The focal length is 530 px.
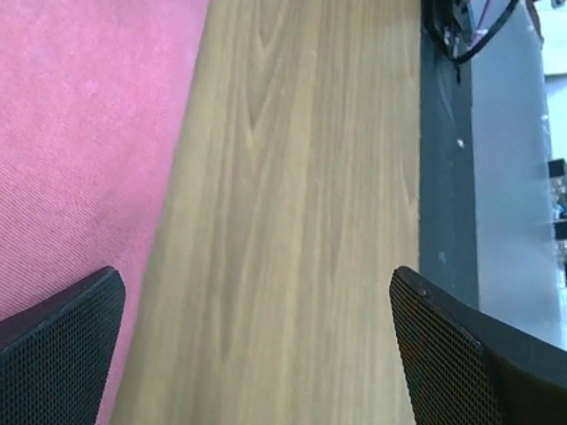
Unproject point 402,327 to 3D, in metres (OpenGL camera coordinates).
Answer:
(0.032, -0.031, -0.141)

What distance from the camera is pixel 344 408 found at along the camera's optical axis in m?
0.26

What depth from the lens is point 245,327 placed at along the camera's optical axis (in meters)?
0.21

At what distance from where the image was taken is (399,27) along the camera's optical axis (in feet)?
1.33

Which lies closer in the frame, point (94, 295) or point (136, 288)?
point (94, 295)

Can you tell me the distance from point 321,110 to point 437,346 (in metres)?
0.19

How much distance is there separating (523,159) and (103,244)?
693 mm

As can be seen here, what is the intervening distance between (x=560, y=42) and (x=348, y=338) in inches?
113.17

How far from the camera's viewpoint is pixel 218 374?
7.51 inches

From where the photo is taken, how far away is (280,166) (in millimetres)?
245

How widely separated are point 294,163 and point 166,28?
0.09 meters

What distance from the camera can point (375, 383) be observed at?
0.29m

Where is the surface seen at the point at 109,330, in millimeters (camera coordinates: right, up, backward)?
(-46, -31, -138)

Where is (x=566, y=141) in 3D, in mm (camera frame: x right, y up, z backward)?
(1381, 345, -2578)

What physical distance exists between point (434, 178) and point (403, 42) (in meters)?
0.11

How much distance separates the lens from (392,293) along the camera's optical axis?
154 mm

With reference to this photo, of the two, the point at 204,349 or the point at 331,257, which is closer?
the point at 204,349

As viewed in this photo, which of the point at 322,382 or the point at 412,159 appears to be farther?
the point at 412,159

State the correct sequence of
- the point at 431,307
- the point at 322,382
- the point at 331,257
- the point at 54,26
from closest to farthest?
the point at 431,307 < the point at 54,26 < the point at 322,382 < the point at 331,257

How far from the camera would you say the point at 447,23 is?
0.49 meters

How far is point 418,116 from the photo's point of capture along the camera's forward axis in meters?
0.41

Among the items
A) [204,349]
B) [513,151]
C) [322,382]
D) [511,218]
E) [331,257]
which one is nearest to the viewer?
[204,349]

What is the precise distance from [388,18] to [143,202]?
0.29 meters
